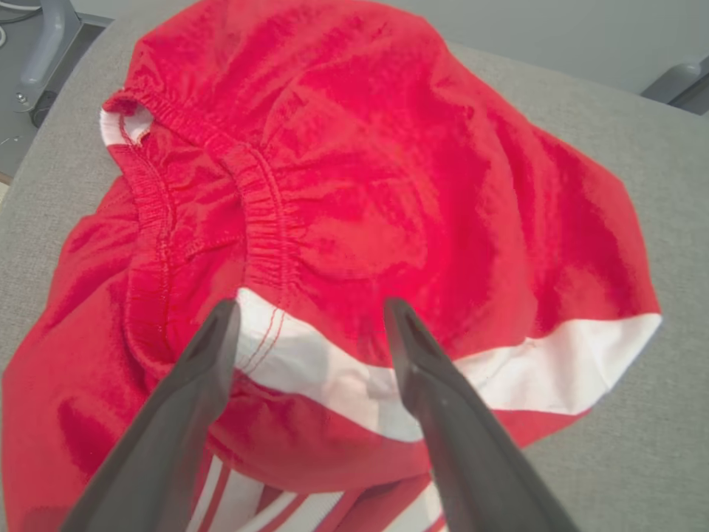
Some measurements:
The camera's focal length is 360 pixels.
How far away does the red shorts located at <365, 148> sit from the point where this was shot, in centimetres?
16.5 centimetres
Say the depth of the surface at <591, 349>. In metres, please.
0.166 metres
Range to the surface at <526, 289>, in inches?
6.4 inches
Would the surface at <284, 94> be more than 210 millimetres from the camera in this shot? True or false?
False
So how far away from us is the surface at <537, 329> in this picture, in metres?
0.173 metres
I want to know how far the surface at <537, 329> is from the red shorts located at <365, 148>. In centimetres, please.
11.3 centimetres
